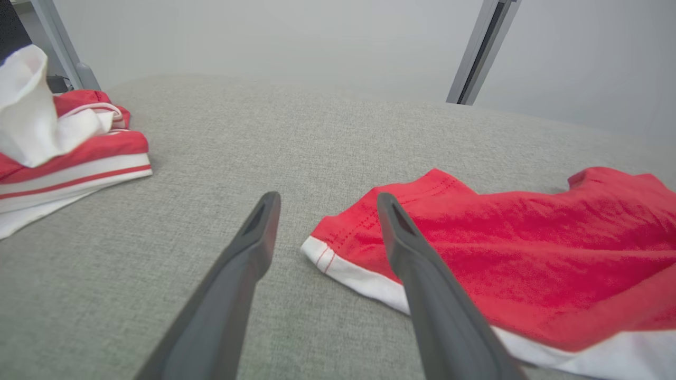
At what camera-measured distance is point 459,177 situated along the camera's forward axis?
209mm

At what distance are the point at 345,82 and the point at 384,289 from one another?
57.6 cm

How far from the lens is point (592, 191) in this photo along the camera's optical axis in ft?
0.53

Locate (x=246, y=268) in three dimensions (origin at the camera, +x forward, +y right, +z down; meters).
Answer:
(0.074, -0.026, 0.025)

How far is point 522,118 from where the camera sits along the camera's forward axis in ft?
1.03

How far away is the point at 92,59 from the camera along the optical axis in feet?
2.18

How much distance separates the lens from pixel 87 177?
169mm

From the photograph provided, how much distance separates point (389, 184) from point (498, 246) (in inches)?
3.00

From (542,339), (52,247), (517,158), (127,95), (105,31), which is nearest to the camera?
(542,339)

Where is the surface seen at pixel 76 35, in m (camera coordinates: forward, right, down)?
(0.622, -0.669, -0.381)

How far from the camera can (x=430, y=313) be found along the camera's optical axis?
6.1cm

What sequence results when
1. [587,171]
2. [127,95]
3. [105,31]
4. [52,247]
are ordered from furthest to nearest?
[105,31] > [127,95] > [587,171] > [52,247]

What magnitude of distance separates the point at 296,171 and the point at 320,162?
2.2 cm

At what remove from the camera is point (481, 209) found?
0.16m

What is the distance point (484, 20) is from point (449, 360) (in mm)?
655

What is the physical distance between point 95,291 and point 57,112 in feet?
0.53

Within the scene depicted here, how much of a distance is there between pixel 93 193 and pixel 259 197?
0.12 meters

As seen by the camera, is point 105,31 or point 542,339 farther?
point 105,31

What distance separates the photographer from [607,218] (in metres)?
0.15

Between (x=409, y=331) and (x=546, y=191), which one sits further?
(x=546, y=191)

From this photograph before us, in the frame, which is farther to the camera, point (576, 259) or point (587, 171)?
point (587, 171)

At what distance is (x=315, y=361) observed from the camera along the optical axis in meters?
0.12

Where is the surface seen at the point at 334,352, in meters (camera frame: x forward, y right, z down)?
(0.118, -0.001, 0.079)
